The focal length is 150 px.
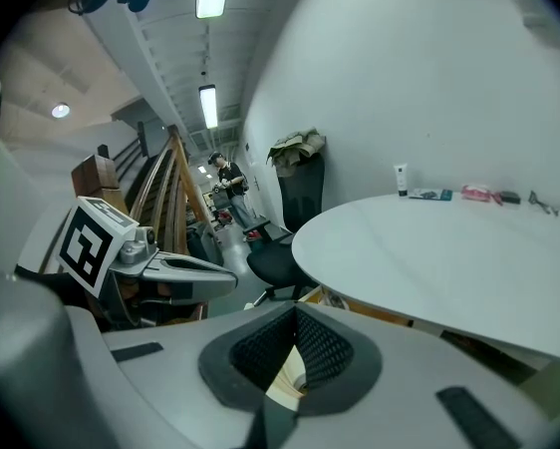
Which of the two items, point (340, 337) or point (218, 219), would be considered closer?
point (340, 337)

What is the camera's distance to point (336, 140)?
810mm

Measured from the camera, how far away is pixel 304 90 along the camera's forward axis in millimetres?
852

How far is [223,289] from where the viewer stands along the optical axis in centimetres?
15.1

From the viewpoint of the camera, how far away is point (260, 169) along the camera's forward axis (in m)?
2.534

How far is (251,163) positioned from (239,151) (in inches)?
36.10

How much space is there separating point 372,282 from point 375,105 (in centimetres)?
75.4

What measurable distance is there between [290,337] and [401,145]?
0.750 metres

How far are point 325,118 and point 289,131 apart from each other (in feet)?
1.722

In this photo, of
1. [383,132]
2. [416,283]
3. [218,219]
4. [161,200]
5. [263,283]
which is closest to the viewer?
[416,283]

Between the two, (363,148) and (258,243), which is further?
(258,243)

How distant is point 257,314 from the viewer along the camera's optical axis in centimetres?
8.8

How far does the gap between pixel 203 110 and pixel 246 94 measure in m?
0.691

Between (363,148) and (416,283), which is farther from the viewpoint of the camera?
(363,148)

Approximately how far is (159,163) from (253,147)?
1.627 meters

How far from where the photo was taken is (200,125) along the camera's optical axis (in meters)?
2.529

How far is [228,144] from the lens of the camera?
3.416 m

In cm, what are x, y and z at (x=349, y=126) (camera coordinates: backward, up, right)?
(-68.2, 53.7, 36.3)

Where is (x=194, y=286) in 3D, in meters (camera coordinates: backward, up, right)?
(-0.134, -0.061, -0.086)

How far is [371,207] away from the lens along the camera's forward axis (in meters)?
0.452

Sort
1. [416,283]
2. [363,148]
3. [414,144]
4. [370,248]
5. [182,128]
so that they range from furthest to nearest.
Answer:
[182,128]
[363,148]
[414,144]
[370,248]
[416,283]

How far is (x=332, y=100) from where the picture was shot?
69.5cm

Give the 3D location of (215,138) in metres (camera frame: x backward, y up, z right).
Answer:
(-3.079, 1.958, -1.485)
